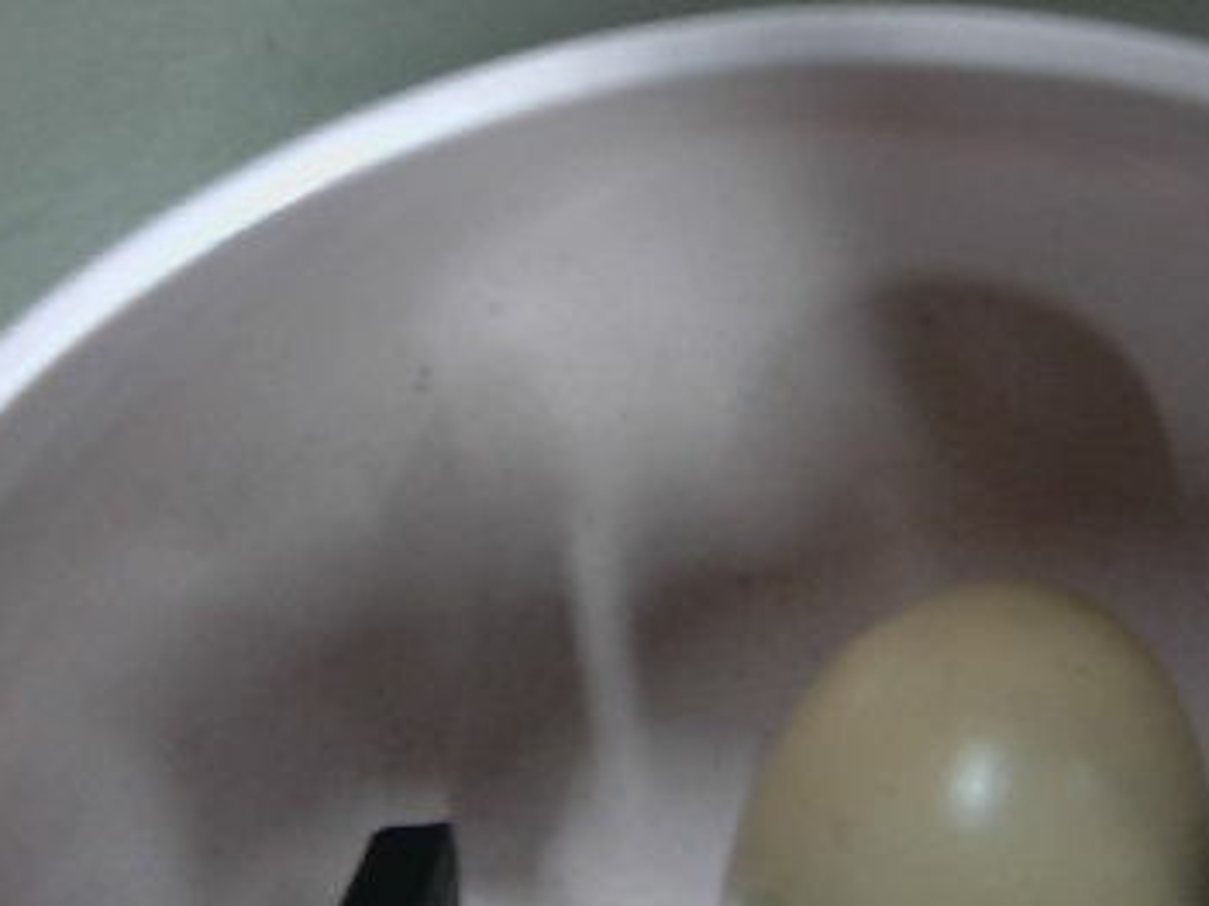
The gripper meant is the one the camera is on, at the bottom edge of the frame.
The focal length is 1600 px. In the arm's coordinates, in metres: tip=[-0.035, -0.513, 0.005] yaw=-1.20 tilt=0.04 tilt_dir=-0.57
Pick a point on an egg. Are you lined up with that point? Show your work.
Egg: at (969, 887)
Spot straight below the gripper: (870, 882)
Error right in the image ≈ 0.005 m
Error up in the image ≈ 0.013 m
Image right, in the arm's axes = (cos(yaw), sin(yaw)) = (cos(-1.20), sin(-1.20)) = (0.362, -0.932)
Image up, in the arm's axes = (-sin(yaw), cos(yaw)) = (0.932, 0.362)
Move = error right × image right + error up × image up = 0.005 × (0.362, -0.932) + 0.013 × (0.932, 0.362) = (0.014, 0.000) m
Goal = tip + move = (-0.035, -0.513) + (0.014, 0.000) = (-0.021, -0.513) m
Distance to move = √(0.014² + 0.000²) = 0.014 m
Lined up (within 0.02 m)? 0.014 < 0.02, so yes
